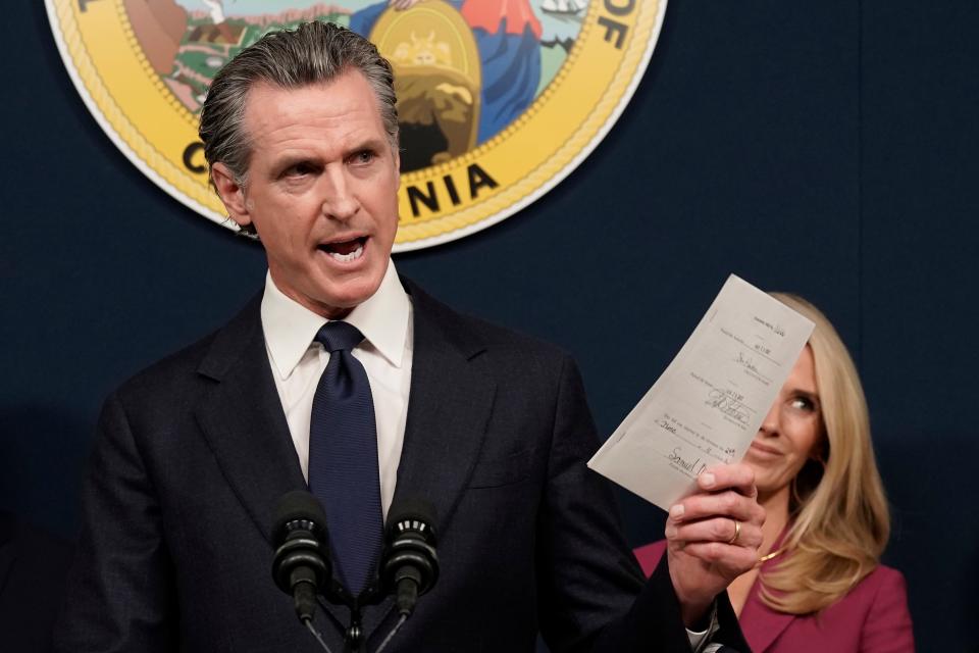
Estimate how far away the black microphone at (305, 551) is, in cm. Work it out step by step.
Opposite edges: (302, 491), (302, 622)
True size parallel to the image plane ≈ 11.2 cm
Size in the image = 622 − 491 = 131 px
Focal length ≈ 5330 px
Depth = focal length × true size ÷ size in the image = 5330 × 11.2 ÷ 131 = 455.7 cm
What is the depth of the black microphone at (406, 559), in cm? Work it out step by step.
Opposite edges: (418, 500), (405, 618)
True size parallel to the image plane ≈ 10.2 cm
Size in the image = √((418 − 405)² + (618 − 500)²) = 119 px
Depth = focal length × true size ÷ size in the image = 5330 × 10.2 ÷ 119 = 456.9 cm
